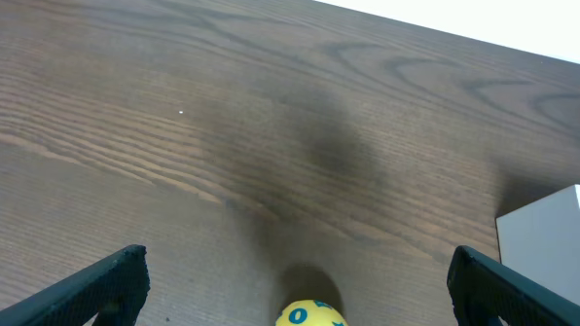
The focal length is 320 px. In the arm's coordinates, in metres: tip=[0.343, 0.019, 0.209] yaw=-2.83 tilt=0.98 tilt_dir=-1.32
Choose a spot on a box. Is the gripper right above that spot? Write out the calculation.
Box: pixel (555, 238)
Where the gripper would land: (269, 308)
Offset right in the picture: about 0.242 m
Offset up in the picture: about 0.052 m
Picture right, in the arm's axes = (cos(yaw), sin(yaw)) = (cos(-2.83), sin(-2.83)) = (-0.952, -0.307)
Picture up, in the arm's axes = (-sin(yaw), cos(yaw)) = (0.307, -0.952)
Move = offset right * picture right + offset up * picture up = 0.242 * (-0.952, -0.307) + 0.052 * (0.307, -0.952) = (-0.214, -0.124) m
Target = tip + move = (0.343, 0.019) + (-0.214, -0.124) = (0.129, -0.105) m
Length of the move = sqrt((-0.214)^2 + (-0.124)^2) = 0.247 m
Lined up (within 0.02 m)? 0.247 >= 0.02, so no
